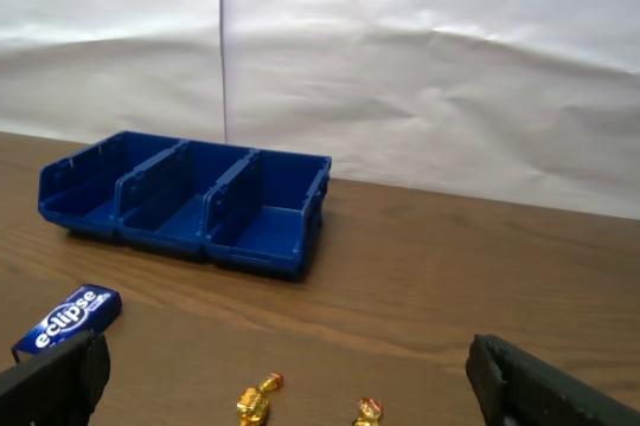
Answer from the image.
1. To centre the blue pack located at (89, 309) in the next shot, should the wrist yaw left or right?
left
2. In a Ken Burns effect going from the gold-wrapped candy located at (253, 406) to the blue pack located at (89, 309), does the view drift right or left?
left
